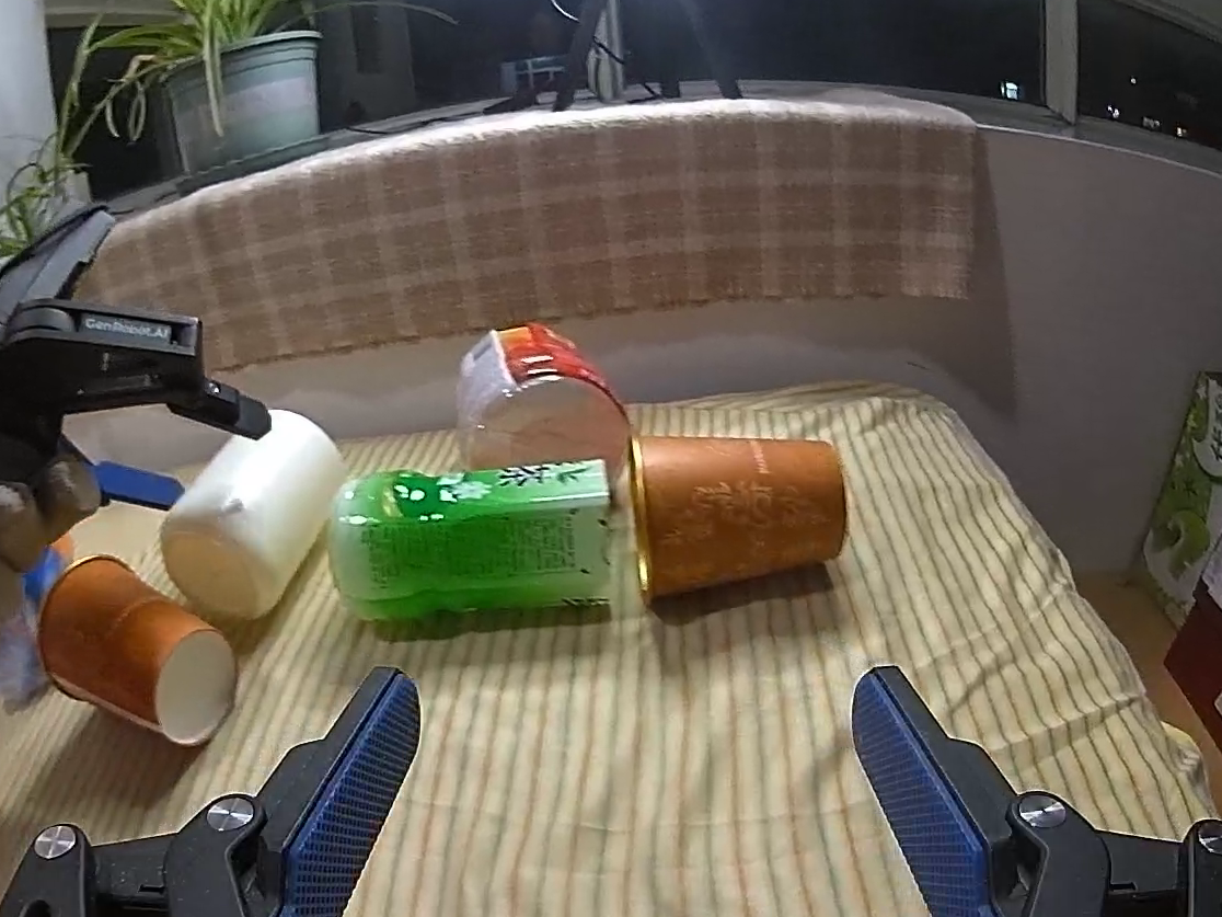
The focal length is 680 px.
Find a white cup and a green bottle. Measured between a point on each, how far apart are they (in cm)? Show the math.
White cup: at (244, 525), depth ≈ 26.4 cm
Green bottle: at (415, 545), depth ≈ 25.1 cm
Gap across the image ≈ 8.9 cm
Depth gap = 26.4 − 25.1 = 1.3 cm
Straight-line distance = √(gap across the image² + depth gap²) = √(8.9² + 1.3²) = 9.0 cm
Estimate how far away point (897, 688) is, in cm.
10.4
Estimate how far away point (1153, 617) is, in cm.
52.5
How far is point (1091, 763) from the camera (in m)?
0.186
